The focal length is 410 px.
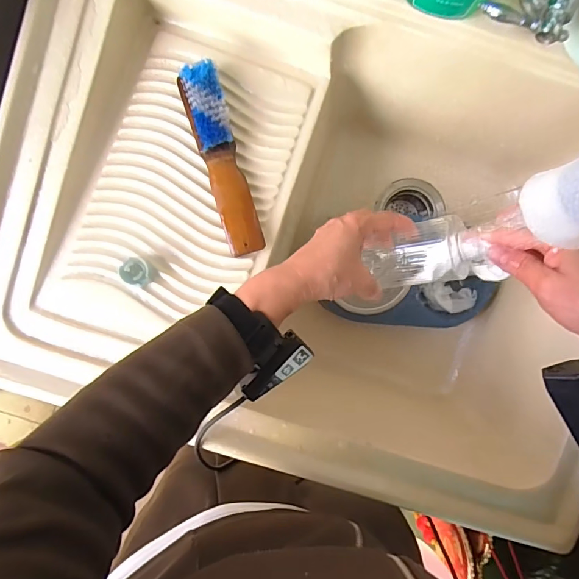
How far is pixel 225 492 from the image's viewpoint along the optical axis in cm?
45.5

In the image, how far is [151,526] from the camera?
1.424 ft

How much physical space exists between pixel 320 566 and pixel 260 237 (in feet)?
1.009

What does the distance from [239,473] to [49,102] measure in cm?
45.2

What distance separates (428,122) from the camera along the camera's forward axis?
0.551 meters

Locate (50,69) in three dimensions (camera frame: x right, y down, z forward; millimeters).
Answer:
(-234, -215, 405)

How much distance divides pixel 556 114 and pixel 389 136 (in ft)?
0.680

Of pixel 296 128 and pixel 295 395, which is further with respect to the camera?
pixel 295 395

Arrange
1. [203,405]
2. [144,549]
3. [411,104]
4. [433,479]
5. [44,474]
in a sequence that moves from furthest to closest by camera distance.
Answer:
[411,104] > [433,479] > [144,549] > [203,405] > [44,474]

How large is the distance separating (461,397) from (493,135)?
1.196ft

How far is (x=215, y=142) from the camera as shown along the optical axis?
42.8 centimetres

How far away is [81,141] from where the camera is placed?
429mm

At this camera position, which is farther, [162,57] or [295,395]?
[295,395]

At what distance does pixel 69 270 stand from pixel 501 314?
565 millimetres

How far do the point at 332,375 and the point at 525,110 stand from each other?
1.460 feet

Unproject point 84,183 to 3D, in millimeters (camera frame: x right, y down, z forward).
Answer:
(-225, -116, 454)

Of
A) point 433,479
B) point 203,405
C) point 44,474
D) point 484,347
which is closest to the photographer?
point 44,474

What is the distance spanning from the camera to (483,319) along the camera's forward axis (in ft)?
2.042

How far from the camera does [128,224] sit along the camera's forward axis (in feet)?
1.459

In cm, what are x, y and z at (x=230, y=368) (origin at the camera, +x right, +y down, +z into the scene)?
(-4.5, 6.1, 31.8)

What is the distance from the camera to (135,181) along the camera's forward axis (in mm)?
448

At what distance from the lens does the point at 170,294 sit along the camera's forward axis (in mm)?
446
